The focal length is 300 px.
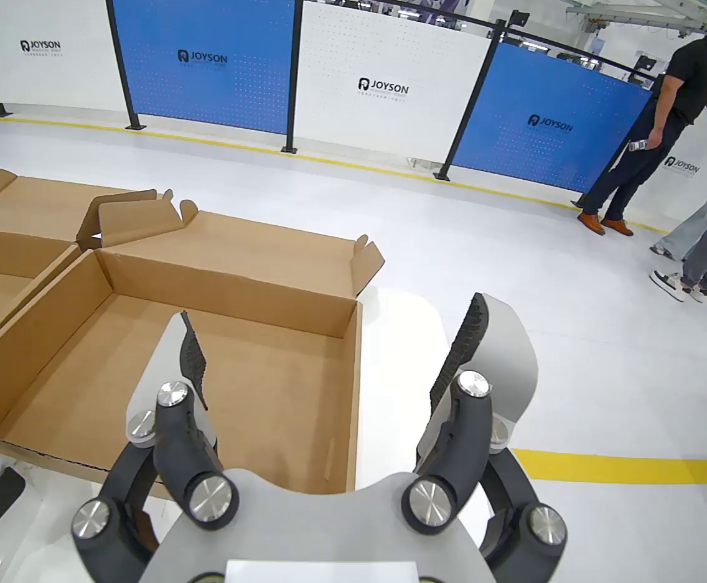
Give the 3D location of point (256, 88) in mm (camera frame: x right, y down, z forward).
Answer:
(-735, -1531, 2196)

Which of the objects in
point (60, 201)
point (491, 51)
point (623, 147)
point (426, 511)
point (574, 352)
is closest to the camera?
point (426, 511)

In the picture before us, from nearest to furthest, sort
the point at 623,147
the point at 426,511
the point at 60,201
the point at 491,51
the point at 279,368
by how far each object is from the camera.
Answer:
the point at 426,511, the point at 279,368, the point at 60,201, the point at 491,51, the point at 623,147

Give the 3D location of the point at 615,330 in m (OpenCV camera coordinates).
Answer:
(1.383, 0.203, 1.580)

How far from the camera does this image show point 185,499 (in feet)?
0.193

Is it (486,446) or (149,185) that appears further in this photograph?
(149,185)

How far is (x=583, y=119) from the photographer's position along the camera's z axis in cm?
228.1

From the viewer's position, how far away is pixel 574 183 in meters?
2.645

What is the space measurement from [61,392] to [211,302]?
0.169 m

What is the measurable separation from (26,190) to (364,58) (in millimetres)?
2261

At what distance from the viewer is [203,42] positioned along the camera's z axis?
196.5 cm

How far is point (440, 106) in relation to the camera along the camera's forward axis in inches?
89.64

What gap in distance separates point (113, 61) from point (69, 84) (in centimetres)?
42.3

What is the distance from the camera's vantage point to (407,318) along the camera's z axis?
0.439 metres

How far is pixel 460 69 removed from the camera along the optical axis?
210.1 centimetres

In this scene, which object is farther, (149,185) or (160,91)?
(160,91)

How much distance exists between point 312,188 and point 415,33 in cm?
123.5

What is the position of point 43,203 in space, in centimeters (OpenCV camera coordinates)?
(-52.7, -15.0, 46.2)

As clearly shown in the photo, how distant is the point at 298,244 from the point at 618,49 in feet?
17.781

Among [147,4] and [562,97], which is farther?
[562,97]

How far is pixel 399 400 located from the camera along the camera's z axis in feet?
1.122

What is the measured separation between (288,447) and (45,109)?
3.380 meters

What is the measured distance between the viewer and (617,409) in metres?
1.205
